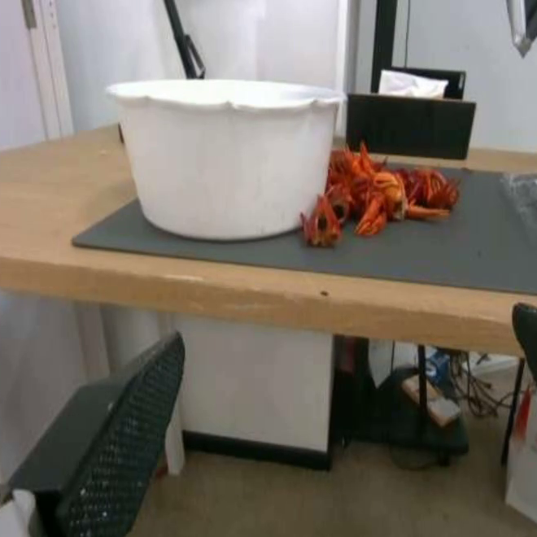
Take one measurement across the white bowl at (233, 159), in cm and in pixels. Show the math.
True size ≈ 17.7 cm
Edge pixels: (129, 159), (328, 159)
Apparent size = 328 − 129 = 199 px
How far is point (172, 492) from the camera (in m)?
1.13
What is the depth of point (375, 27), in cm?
97.2
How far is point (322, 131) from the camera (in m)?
0.35
